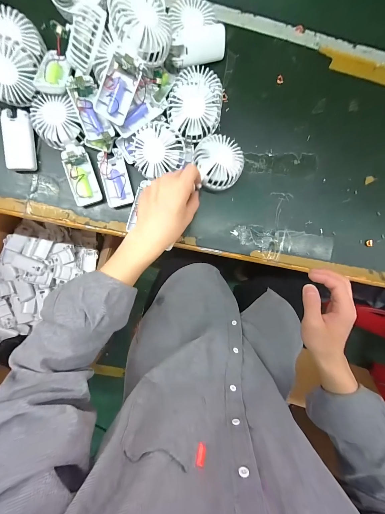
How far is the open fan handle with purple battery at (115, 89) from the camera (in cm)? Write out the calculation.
Edge pixels: (130, 56), (106, 118)
Physical size: about 10.1 cm
Size in pixels = sqrt((130 - 106)^2 + (118 - 56)^2) = 66 px
Focal length: about 220 px
Depth = focal length * physical size / size in pixels = 220 * 10.1 / 66 = 33.7 cm
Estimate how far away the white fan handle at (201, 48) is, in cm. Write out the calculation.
Edge pixels: (171, 50), (225, 40)
Physical size: about 9.1 cm
Size in pixels = sqrt((225 - 171)^2 + (50 - 40)^2) = 55 px
Depth = focal length * physical size / size in pixels = 220 * 9.1 / 55 = 36.4 cm
